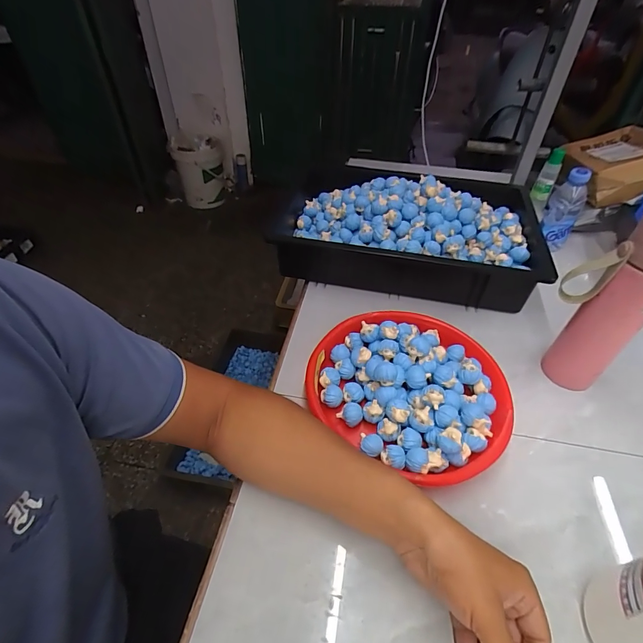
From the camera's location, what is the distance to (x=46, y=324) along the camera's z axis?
273 millimetres

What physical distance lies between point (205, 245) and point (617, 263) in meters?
1.94

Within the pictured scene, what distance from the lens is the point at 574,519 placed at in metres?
0.40

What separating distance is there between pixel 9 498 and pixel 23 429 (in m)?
0.04

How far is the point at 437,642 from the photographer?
1.061 feet

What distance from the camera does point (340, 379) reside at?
50.1 cm

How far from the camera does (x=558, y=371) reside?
51.1 centimetres

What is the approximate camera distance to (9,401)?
241 mm

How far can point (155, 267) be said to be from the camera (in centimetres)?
164.9

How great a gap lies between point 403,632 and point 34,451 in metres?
0.33

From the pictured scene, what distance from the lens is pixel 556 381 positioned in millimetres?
518

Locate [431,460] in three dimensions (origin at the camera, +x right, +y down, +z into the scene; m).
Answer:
(0.121, 0.152, 0.411)

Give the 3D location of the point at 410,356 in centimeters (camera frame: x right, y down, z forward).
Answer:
(11.6, 4.6, 49.0)

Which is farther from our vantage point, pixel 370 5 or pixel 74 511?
pixel 370 5

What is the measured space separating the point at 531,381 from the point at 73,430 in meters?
0.54

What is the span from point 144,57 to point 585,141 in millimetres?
2061

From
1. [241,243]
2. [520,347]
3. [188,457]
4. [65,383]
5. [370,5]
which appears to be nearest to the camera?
[65,383]

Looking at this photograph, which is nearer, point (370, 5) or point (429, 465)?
point (429, 465)

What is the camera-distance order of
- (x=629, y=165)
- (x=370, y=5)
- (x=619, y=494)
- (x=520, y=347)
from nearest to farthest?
(x=619, y=494)
(x=520, y=347)
(x=629, y=165)
(x=370, y=5)

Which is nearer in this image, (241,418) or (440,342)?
(241,418)

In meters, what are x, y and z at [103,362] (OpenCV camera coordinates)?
(-0.181, 0.034, 0.311)

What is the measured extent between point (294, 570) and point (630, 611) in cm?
27.0

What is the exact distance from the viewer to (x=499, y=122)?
240.0cm
